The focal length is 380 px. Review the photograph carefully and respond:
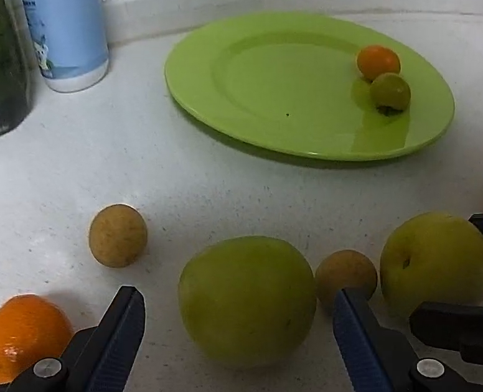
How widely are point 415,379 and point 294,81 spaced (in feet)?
0.822

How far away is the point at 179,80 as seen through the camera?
256mm

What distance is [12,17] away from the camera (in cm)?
23.1

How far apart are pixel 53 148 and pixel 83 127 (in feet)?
0.092

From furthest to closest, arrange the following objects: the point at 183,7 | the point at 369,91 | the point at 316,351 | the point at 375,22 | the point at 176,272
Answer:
1. the point at 375,22
2. the point at 183,7
3. the point at 369,91
4. the point at 176,272
5. the point at 316,351

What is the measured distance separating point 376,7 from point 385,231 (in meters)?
0.370

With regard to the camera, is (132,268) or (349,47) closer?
(132,268)

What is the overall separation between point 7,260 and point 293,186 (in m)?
0.163

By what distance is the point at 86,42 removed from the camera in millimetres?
259

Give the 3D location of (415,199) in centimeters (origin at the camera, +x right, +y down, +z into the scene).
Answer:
(10.2, 0.2, 20.8)

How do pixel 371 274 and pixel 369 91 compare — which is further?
pixel 369 91

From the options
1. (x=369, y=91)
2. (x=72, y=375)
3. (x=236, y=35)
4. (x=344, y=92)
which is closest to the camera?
(x=72, y=375)

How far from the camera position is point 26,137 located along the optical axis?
0.799 ft

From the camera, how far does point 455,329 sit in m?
0.111

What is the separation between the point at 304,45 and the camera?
1.089ft

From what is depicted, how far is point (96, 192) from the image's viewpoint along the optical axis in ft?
0.681

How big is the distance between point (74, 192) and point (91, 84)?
0.398 feet

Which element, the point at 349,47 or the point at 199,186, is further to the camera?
the point at 349,47

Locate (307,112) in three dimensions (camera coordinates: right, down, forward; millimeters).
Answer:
(46, -57, 256)

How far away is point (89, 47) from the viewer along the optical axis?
0.864 feet

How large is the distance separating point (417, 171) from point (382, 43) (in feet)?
0.519

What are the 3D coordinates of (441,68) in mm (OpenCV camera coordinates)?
(203, -129, 335)

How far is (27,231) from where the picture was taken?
0.610 ft
